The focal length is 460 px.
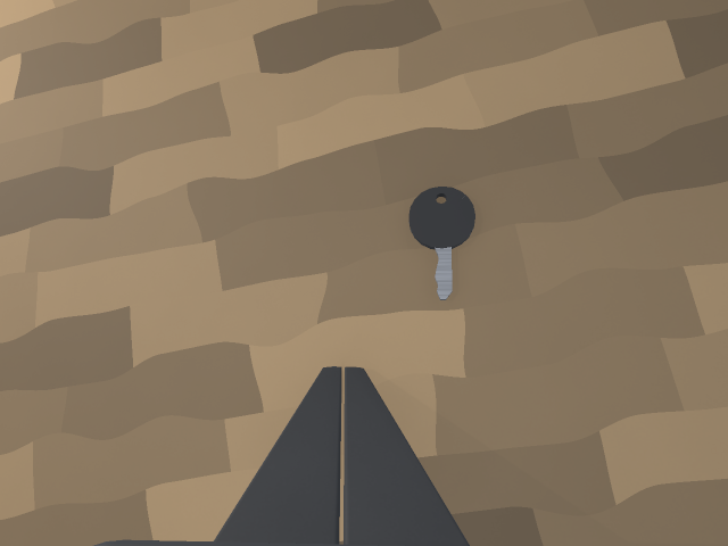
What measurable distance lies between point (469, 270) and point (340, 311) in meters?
0.049

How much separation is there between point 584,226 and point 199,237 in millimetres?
145

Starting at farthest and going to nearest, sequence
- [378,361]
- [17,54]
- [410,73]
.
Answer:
[17,54] > [410,73] > [378,361]

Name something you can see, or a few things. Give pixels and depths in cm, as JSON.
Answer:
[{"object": "key", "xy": [441, 228], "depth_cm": 17.0}]

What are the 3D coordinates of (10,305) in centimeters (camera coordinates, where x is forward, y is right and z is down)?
(18.7, -15.0, 1.4)

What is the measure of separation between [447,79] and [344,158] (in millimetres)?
52

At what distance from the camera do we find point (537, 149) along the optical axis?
0.176 m

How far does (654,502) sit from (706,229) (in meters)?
0.090

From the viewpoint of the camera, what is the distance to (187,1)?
214 mm

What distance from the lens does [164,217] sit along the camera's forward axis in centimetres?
18.8

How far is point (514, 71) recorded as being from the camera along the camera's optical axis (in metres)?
0.185

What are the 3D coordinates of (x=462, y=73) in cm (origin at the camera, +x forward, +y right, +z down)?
(18.7, 3.9, -8.0)

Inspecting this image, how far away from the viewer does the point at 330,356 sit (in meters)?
0.167

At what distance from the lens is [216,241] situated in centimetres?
18.3

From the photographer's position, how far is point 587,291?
162mm

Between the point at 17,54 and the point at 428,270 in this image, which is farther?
the point at 17,54

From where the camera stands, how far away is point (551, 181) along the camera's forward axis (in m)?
0.173

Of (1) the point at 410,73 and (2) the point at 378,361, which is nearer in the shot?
(2) the point at 378,361
